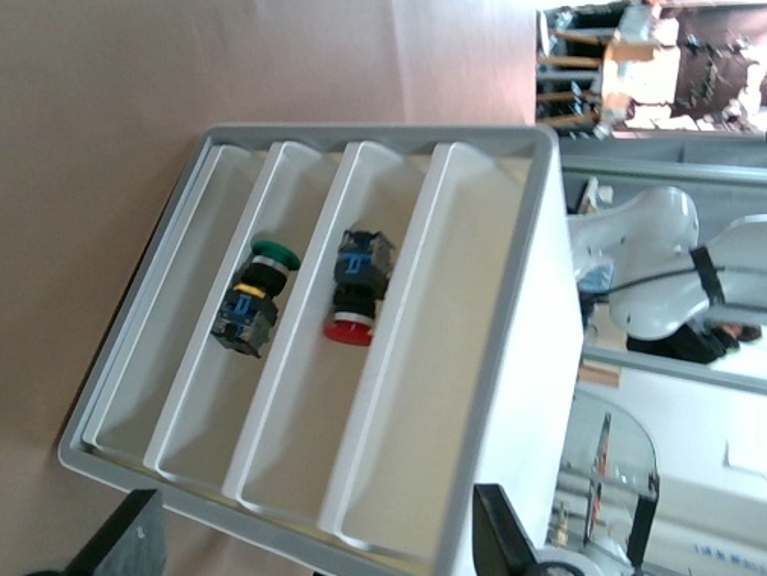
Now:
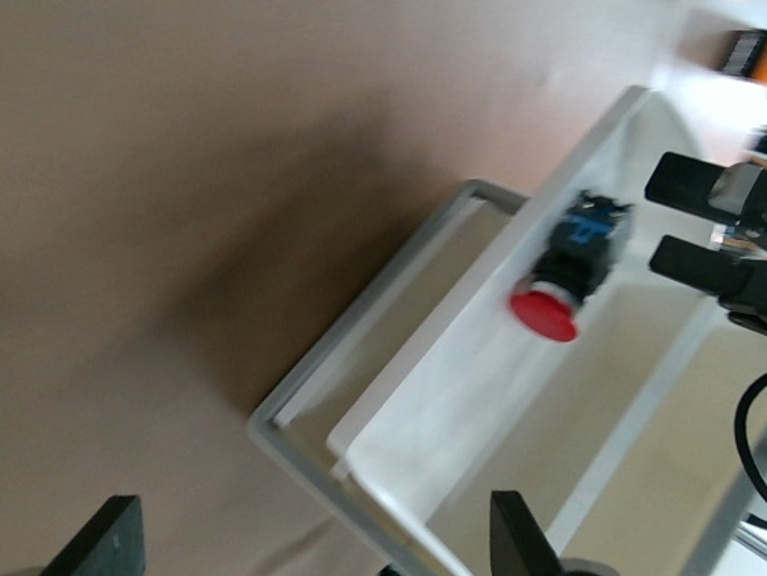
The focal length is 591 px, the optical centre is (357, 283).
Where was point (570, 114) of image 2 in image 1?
[301, 35]
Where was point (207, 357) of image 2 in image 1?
out of view
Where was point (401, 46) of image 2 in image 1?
[31, 14]
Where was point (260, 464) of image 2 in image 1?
[102, 489]
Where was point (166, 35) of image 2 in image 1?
out of view
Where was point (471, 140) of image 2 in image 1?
[187, 90]
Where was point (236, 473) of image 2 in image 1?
[74, 509]
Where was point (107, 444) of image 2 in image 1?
out of view
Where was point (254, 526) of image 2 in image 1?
hidden
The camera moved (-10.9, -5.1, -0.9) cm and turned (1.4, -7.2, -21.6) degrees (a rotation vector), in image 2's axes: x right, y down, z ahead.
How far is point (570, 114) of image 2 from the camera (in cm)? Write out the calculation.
Same point in image 1: (301, 35)
Lens distortion: small
With the camera's turn undone = (301, 35) rotated by (-1.4, 7.2, 21.6) degrees = (466, 61)
Shift in x = 466 - 570 = -104 px
Pixels from centre = 466 - 357 = 109 px
Depth = (focal length * move right - pixels from centre * move ahead) / shift = (591 * (-10.9) - 109 * (-0.9)) / (-104) = (-6441.9 - (-98.1)) / (-104) = -6343.8 / (-104) = 61.0 cm
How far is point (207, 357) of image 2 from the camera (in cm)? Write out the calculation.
Same point in image 1: out of view, so can't triangulate
Estimated depth: about 38.6 cm
